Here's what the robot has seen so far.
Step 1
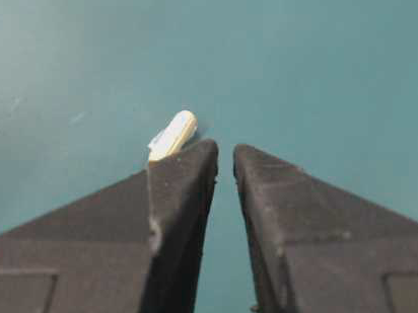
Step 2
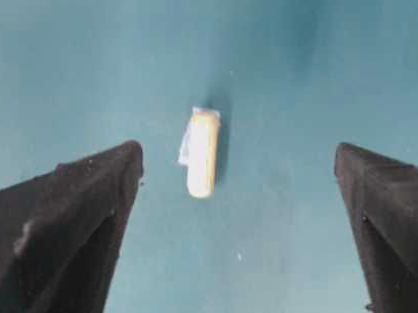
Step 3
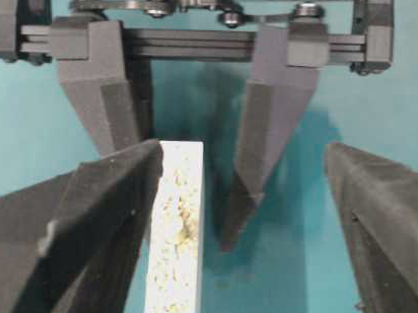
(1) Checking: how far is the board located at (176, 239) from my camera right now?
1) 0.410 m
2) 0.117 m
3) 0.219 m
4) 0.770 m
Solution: 3)
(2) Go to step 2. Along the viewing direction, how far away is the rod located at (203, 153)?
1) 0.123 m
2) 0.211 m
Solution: 2)
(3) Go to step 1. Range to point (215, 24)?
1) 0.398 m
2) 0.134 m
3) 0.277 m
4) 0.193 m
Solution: 3)
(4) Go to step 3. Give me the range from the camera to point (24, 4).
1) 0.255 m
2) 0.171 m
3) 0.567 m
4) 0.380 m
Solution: 1)
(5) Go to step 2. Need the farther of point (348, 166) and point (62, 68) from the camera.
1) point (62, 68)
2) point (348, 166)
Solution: 1)
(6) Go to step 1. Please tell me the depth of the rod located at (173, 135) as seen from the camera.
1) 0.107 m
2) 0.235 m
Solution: 2)
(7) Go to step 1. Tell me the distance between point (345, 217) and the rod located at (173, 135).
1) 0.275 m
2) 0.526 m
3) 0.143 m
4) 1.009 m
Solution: 3)
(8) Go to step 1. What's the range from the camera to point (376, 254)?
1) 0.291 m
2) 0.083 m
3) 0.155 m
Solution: 2)
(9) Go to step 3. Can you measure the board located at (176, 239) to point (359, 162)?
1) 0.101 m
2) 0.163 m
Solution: 1)
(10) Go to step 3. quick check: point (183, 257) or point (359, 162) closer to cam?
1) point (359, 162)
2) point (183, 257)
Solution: 1)
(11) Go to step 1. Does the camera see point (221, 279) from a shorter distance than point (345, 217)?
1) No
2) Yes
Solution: 1)
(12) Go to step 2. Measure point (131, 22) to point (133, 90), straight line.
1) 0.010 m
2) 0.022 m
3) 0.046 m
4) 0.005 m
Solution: 2)
